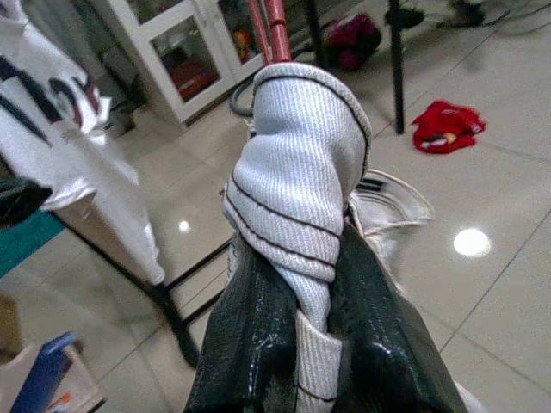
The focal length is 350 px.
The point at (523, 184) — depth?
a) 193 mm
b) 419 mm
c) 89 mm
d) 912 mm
d)
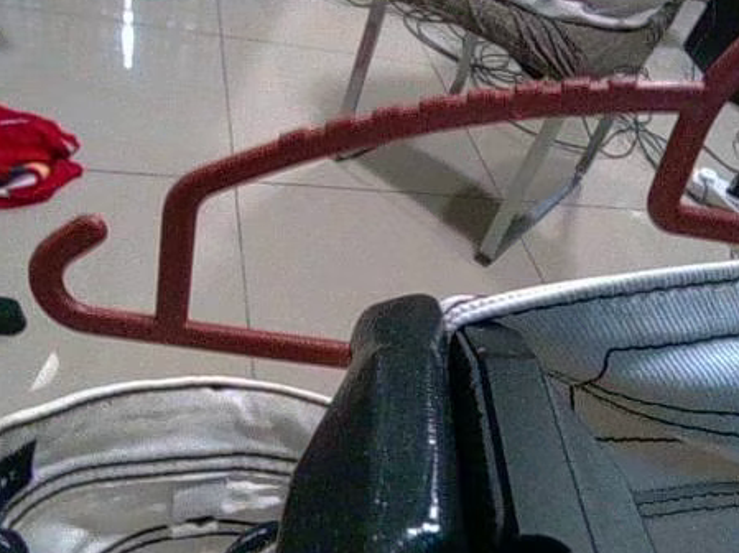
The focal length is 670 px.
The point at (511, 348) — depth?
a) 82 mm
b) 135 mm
a)
